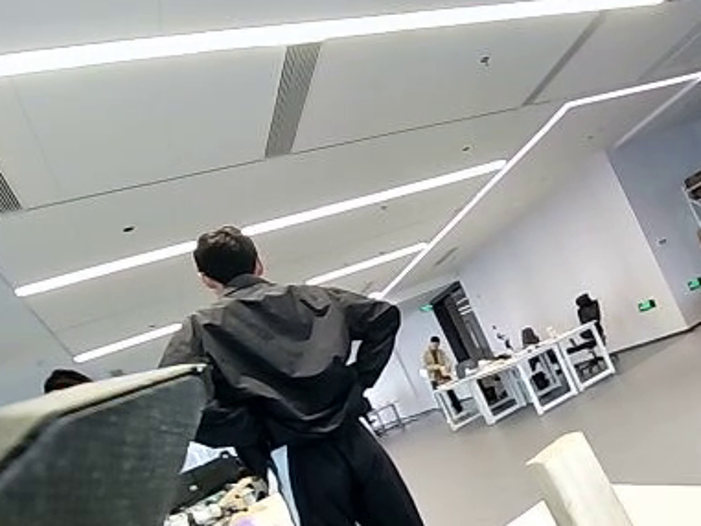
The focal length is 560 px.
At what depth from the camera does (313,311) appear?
63.36 inches

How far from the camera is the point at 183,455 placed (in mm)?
91

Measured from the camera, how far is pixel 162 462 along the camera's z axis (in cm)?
8.6

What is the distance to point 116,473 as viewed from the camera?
0.253 feet

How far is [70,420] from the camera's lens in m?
0.07

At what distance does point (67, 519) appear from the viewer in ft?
0.22

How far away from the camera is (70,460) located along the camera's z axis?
0.229ft

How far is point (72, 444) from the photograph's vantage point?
0.231ft

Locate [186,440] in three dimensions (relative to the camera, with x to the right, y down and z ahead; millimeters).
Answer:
(-26, 29, 92)

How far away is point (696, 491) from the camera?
610 millimetres
